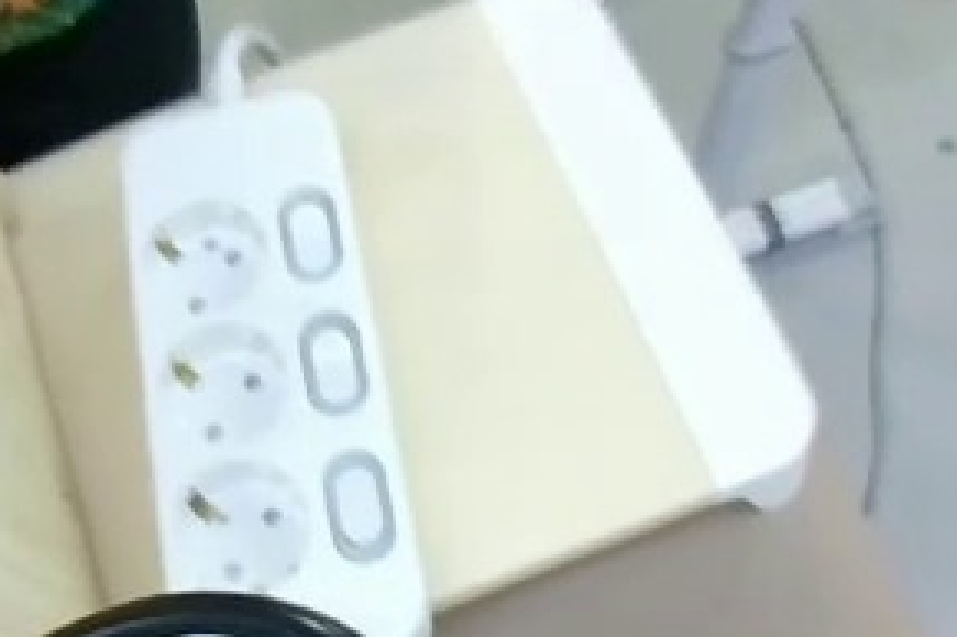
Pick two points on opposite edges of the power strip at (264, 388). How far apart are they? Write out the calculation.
Physical span: about 7.2 cm
Edges: (142, 408), (383, 369)
Span in the image = sqrt((383 - 142)^2 + (408 - 369)^2) = 244 px
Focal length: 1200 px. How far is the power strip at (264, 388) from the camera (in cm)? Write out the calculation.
Distance = focal length * physical span / span in the image = 1200 * 7.2 / 244 = 35.4 cm
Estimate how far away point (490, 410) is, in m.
0.37
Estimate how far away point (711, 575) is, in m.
0.40
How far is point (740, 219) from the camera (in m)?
1.39
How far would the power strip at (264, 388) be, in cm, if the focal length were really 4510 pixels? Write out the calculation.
Distance = focal length * physical span / span in the image = 4510 * 7.2 / 244 = 133.1 cm
